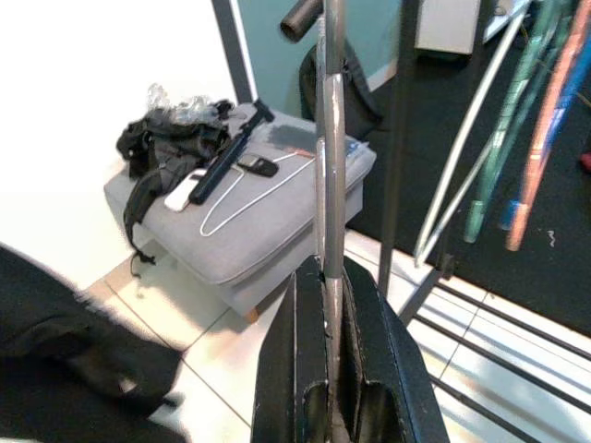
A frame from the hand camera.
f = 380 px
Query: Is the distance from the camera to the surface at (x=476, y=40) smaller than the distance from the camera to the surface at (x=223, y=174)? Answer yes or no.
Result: Yes
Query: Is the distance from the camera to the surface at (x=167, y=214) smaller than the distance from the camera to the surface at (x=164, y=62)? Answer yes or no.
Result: Yes
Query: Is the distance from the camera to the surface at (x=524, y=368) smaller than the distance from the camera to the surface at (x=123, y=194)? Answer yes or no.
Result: Yes
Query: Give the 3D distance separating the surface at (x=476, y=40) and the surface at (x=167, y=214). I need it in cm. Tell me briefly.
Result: Somewhere around 75.1 centimetres.
